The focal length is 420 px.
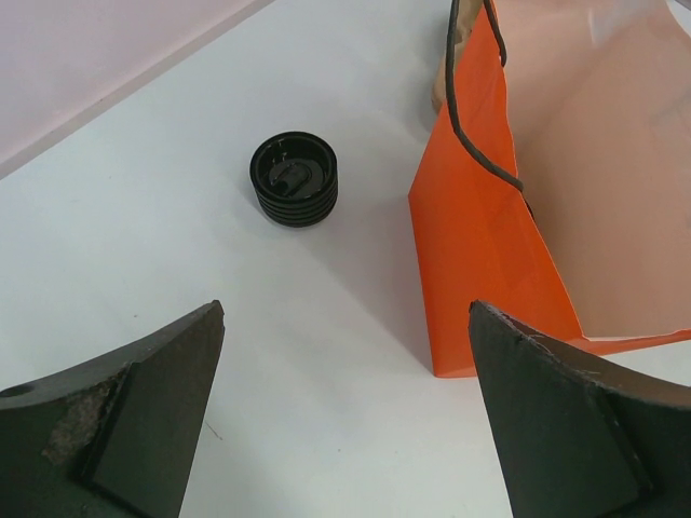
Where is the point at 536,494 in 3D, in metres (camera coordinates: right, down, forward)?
(0.043, 0.054, 0.097)

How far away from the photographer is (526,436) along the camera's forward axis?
0.335 ft

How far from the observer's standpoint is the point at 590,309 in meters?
0.36

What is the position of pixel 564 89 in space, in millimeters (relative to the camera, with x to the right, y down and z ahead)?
(174, -141, 339)

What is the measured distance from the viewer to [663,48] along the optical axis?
0.870 ft

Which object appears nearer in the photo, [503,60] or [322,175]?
[503,60]

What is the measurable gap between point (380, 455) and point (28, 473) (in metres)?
0.39

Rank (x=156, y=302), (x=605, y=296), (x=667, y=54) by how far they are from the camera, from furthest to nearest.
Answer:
(x=156, y=302) → (x=605, y=296) → (x=667, y=54)

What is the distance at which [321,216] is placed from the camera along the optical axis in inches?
18.22

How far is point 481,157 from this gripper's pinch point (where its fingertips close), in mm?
136

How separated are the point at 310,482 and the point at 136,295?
265 mm

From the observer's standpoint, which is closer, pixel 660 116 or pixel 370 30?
pixel 660 116

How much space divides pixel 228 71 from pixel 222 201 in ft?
0.62

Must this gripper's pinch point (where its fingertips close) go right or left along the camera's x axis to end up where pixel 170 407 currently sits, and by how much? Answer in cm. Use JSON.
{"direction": "left", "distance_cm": 4.3}

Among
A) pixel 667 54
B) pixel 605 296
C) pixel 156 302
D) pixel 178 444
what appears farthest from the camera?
pixel 156 302

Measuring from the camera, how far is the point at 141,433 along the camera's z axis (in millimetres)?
91

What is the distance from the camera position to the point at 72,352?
429 mm

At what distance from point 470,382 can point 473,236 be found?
0.21 m

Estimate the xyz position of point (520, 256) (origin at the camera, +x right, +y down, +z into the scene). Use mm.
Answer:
(91, -3, 224)

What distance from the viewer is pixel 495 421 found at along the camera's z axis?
12.4 cm

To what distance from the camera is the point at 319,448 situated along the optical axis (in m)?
0.41

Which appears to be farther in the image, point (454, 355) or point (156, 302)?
point (156, 302)

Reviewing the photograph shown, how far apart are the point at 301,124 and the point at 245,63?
0.12 meters

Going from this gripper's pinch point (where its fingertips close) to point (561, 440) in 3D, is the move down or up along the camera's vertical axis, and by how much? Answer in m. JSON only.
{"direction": "down", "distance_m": 0.019}

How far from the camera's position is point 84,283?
453mm

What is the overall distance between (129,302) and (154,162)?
172 mm

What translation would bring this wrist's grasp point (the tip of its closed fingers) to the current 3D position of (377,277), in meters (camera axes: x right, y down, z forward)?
(0.033, 0.000, 0.317)
